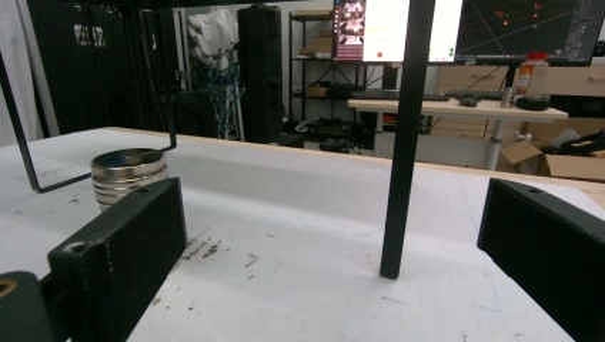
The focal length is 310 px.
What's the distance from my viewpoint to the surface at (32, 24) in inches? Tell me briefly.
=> I'd estimate 59.9 inches.
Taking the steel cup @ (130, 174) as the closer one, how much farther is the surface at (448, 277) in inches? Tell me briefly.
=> About 1.4 inches further away.
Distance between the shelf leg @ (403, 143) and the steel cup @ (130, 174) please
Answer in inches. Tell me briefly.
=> They're about 6.0 inches apart.
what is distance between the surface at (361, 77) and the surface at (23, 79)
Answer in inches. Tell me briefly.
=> Best guess: 100.9 inches.
